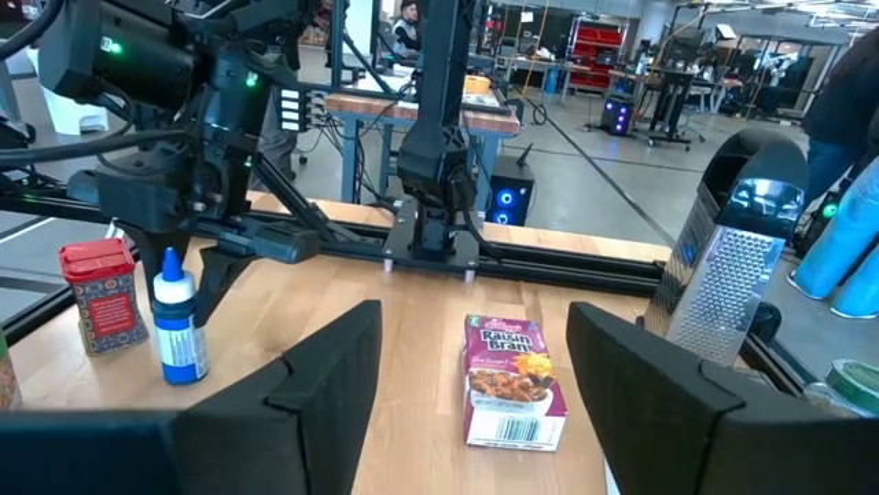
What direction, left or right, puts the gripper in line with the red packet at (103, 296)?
left
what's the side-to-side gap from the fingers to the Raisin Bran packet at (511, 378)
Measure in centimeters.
4.9 cm to the right
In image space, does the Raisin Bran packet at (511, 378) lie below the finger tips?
yes
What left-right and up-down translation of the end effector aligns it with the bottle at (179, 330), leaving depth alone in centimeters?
21.4 cm to the left and 13.0 cm down
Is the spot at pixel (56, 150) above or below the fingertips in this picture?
above
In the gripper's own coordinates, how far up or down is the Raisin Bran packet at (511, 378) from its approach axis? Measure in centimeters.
17.4 cm down
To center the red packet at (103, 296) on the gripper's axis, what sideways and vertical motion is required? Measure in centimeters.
29.0 cm to the left and 11.5 cm down
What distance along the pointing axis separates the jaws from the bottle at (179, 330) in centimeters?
20.6 cm
